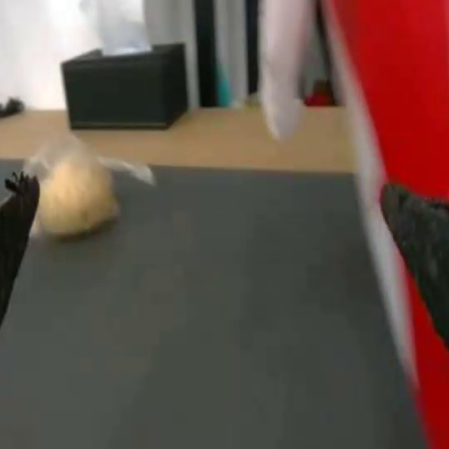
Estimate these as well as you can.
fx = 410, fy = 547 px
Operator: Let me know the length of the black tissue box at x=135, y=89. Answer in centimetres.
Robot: 22.3 centimetres.
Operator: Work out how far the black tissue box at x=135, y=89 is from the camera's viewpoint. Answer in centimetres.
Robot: 70.5 centimetres.
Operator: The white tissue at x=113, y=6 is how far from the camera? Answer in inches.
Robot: 28.5 inches.
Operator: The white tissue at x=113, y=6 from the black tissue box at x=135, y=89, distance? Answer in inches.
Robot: 4.9 inches.
